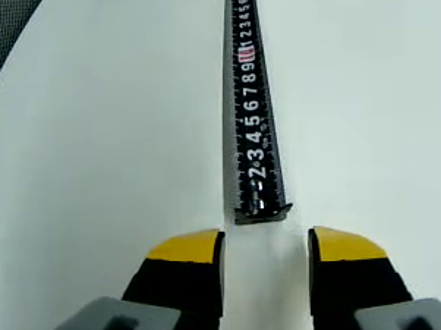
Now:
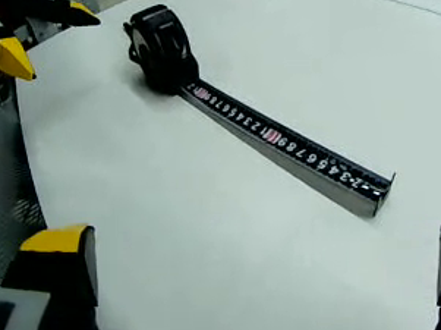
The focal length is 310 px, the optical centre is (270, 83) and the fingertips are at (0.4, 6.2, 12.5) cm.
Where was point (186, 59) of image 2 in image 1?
out of view
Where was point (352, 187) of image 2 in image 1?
[245, 172]
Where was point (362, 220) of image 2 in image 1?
[224, 211]
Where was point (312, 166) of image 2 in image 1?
[240, 114]
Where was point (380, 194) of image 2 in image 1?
[259, 208]
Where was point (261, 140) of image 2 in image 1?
[233, 51]
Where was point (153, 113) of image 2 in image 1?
out of view
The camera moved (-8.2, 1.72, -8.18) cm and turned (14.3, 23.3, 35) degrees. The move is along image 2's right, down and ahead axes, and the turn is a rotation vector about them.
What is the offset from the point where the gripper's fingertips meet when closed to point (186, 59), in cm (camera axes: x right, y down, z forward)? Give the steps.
In image 1: out of view, so can't triangulate
Depth by eye ≈ 32.1 cm
Right of the camera ≈ -8.8 cm
Down from the camera ≈ -2.6 cm
Offset = (right, down, depth) - fingertips = (-8.8, -2.6, 32.1) - (0.4, 6.2, 12.5) = (-9.2, -8.8, 19.6) cm
Would closing now pinch that exact spot? no
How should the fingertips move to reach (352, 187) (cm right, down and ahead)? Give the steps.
In image 1: (245, 172)
Lens distortion: small
Corrected for the turn = (245, 172) rotated by (-14.3, -23.3, -35) degrees = (201, 313)
Disparity in x = 201 - 352 = -151 px
Pixels from centre = 201 - 270 = -69 px
Depth = (focal length · move right - pixels from centre · move ahead) / disparity = (310 · (-8.2) - (-69) · (-8.18)) / (-151) = (-2542 - 564.42) / (-151) = -3106.42 / (-151) = 20.6 cm
Right of the camera ≈ 5.8 cm
Down from the camera ≈ 7.3 cm
Offset = (right, down, depth) - fingertips = (5.8, 7.3, 20.6) - (0.4, 6.2, 12.5) = (5.4, 1.1, 8.1) cm
Would closing now pinch that exact spot? no
